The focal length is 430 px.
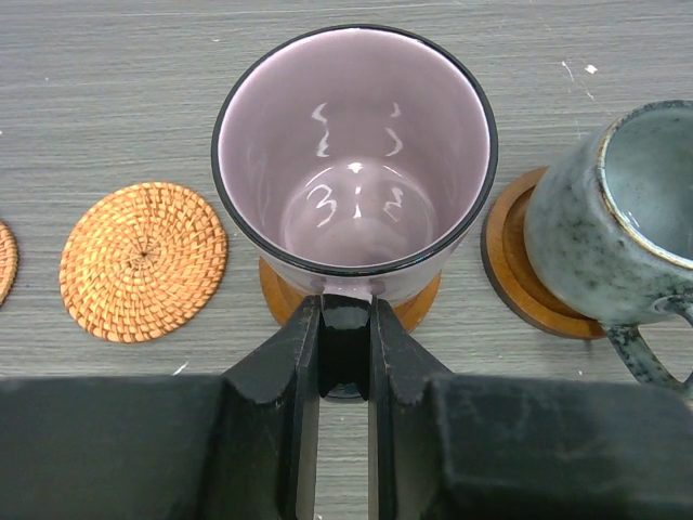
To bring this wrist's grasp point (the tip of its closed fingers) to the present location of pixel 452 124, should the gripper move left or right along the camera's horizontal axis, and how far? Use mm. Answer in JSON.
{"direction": "right", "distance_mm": 39}

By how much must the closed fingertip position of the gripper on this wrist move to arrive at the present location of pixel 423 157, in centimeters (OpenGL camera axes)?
(3.4, 5.9, -2.3)

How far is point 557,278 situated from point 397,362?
149mm

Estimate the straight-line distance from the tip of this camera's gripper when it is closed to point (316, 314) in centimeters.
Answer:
2.4

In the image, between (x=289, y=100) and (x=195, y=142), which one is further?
(x=195, y=142)

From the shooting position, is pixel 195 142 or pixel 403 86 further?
pixel 195 142

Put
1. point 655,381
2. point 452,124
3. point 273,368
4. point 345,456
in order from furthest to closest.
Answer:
point 345,456 > point 655,381 > point 452,124 > point 273,368

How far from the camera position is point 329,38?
13.9 cm

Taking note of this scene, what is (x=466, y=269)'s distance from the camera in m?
0.26

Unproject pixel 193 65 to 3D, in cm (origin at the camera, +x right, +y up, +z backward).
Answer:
(-11.8, 15.1, -32.4)

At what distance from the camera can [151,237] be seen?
0.27 m

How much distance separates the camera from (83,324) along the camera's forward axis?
253 mm

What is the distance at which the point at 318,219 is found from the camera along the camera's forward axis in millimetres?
185

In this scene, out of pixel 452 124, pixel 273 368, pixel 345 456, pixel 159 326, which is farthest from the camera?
pixel 159 326

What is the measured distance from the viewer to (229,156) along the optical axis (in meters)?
0.13

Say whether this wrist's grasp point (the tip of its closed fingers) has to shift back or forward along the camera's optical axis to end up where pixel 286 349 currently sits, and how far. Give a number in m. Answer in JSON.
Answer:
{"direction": "back", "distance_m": 0.052}

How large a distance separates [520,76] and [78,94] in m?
0.33

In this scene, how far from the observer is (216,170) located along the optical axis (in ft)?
0.42

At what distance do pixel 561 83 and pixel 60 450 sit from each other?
355 millimetres

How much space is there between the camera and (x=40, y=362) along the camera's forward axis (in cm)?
25.2

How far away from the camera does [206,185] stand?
0.29 m

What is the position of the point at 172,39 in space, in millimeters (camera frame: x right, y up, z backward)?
(-139, 177, -335)

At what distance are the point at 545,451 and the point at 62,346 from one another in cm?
29.4

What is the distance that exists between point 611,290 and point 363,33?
0.15 metres

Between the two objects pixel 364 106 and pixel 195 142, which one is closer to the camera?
pixel 364 106

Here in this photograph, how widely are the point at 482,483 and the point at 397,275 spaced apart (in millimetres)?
90

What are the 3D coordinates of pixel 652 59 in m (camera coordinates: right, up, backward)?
(0.225, 0.149, -0.308)
